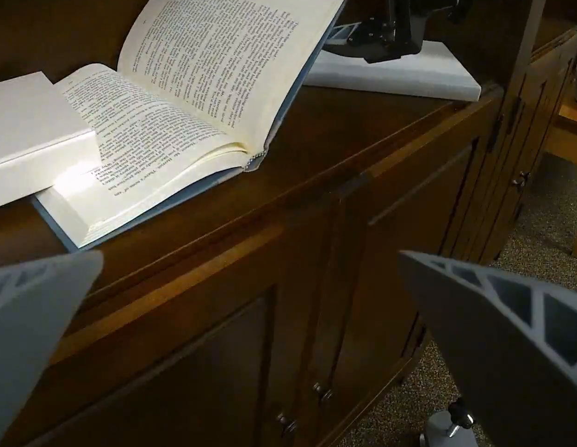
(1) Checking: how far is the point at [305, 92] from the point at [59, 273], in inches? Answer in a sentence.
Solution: In the real scene, the point at [305, 92] and the point at [59, 273] are separated by 18.8in, point to point.
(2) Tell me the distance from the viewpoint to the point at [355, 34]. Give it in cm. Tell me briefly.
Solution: The point at [355, 34] sits 35.9cm from the camera.
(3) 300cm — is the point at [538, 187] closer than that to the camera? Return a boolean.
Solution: true
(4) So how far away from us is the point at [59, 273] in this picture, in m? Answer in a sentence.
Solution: In this image, the depth of the point at [59, 273] is roughly 0.093m.
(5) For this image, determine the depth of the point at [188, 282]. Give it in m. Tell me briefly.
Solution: The camera is separated from the point at [188, 282] by 0.303m.
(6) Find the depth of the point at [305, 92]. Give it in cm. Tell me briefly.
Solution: The point at [305, 92] appears at a camera distance of 53.4cm.
